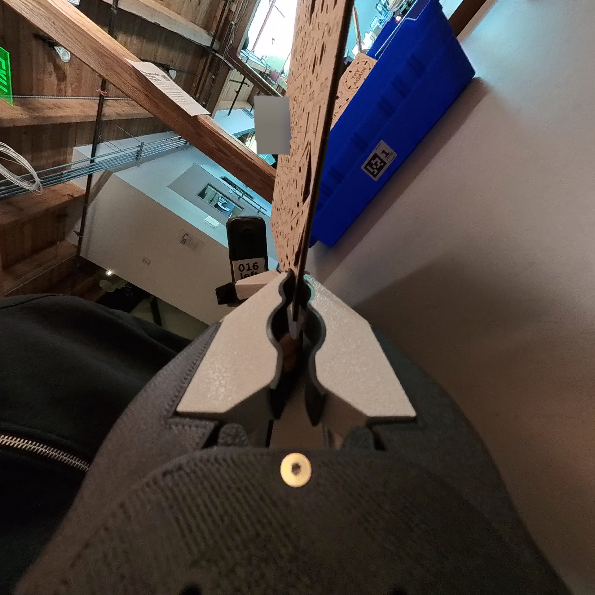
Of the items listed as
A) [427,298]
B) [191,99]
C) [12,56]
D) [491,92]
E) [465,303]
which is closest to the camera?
[465,303]

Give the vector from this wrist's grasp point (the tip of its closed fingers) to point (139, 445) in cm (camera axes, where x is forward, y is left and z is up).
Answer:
(-9.5, 3.6, -4.8)

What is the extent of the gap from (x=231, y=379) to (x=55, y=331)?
0.349m

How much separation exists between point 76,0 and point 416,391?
11.967 ft

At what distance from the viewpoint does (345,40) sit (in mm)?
84

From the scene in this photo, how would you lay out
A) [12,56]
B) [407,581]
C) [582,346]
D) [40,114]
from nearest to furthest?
[407,581]
[582,346]
[12,56]
[40,114]

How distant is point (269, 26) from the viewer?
4.989 m

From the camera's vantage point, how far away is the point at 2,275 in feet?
11.675

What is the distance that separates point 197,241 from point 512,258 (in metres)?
4.568

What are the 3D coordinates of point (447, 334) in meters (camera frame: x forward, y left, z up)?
(0.140, -0.084, -0.021)

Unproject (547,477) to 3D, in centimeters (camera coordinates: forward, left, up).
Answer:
(8.1, -8.1, -5.8)

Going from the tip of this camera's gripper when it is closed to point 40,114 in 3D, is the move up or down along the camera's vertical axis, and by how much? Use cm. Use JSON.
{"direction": "up", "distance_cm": 190.0}

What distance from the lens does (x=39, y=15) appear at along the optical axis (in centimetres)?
138.8

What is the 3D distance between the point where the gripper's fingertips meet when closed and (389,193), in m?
0.239

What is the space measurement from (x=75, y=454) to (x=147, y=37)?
214.72 inches

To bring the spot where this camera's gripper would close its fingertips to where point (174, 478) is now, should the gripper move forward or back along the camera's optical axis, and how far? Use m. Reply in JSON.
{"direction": "back", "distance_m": 0.104}

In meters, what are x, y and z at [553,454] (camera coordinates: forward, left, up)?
(0.083, -0.085, -0.052)

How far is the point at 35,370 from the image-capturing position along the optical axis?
0.802 feet

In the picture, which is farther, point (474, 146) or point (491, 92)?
point (491, 92)

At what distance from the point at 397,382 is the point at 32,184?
363.3 cm

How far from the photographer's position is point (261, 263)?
0.303 meters

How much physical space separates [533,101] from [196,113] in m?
1.940

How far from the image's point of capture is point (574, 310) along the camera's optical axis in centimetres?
9.8

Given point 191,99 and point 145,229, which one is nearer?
point 191,99

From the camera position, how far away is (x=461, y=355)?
4.99 inches

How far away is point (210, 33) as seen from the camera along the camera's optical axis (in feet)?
15.439

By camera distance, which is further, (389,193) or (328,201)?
(328,201)
